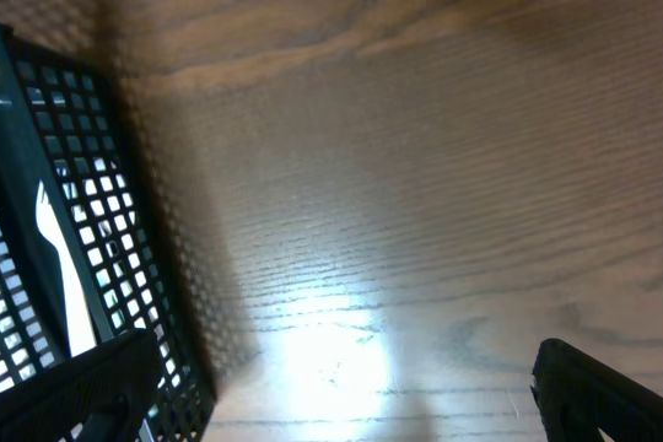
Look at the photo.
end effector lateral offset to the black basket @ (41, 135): left 14.5 cm
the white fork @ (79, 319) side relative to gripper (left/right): left
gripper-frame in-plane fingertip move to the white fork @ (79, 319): left 19.7 cm, then down 11.8 cm
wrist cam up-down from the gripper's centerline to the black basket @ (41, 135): up 2.9 cm
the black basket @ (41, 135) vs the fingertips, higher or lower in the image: higher
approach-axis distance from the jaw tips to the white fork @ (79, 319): 16.2 cm
